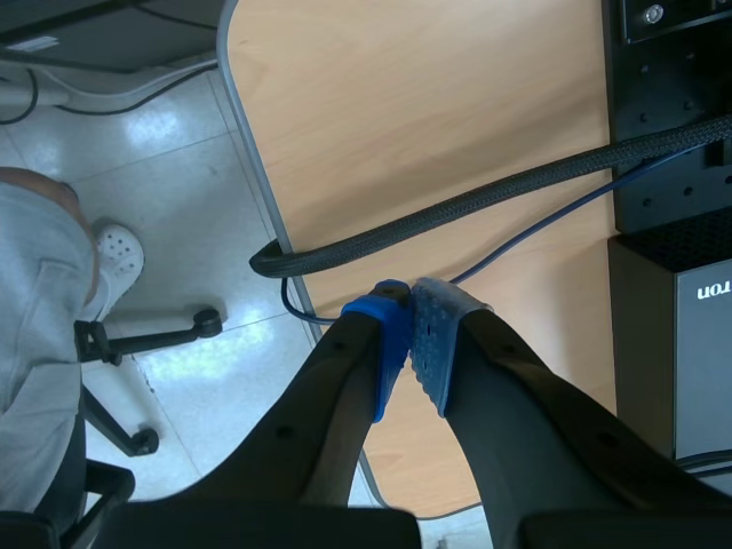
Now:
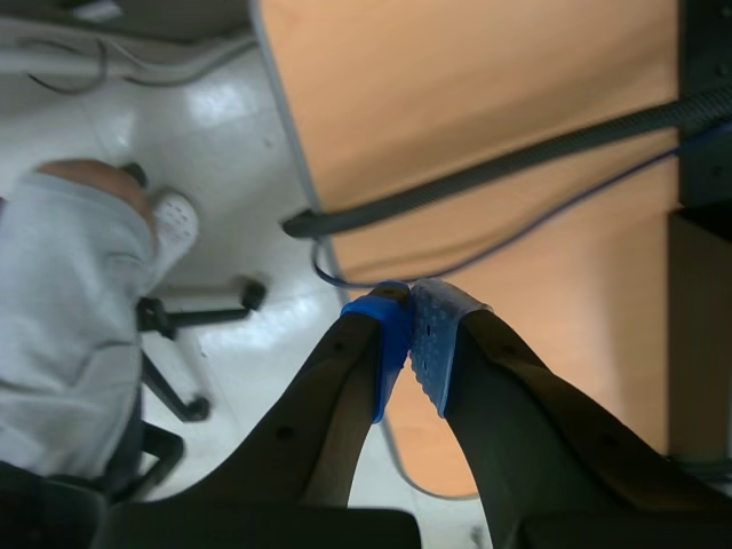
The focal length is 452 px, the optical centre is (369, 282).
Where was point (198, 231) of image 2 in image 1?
[142, 262]
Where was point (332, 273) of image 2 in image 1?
[302, 309]
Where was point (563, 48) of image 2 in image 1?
[511, 97]
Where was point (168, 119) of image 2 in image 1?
[107, 148]
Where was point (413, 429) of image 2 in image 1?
[388, 454]
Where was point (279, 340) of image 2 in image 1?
[233, 369]
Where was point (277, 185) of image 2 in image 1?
[225, 213]
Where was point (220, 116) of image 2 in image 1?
[162, 144]
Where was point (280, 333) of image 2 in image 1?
[234, 362]
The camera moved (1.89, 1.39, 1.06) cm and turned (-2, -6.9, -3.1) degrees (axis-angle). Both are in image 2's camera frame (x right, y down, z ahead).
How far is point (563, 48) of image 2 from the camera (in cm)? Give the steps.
Match in image 1: (511, 97)
Lens distortion: small
Corrected for the turn = (511, 97) rotated by (2, 6.9, 3.1) degrees = (587, 79)
Disparity in y = 79 − 48 = 31 px
Pixels from centre = 79 − 282 = -203 px
Depth = (focal length × move down − pixels from centre × move ahead) ÷ disparity = (452 × 1.39 − (-203) × 1.06) ÷ 31 = (628.28 − (-215.18)) ÷ 31 = 843.46 ÷ 31 = 27.2 cm
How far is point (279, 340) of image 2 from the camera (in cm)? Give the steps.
Match in image 1: (233, 369)
Lens distortion: small
Corrected for the turn = (233, 369) rotated by (2, 6.9, 3.1) degrees = (287, 345)
Disparity in x = 287 − 279 = 8 px, too small to triangulate
Estimated depth ≈ 120.6 cm
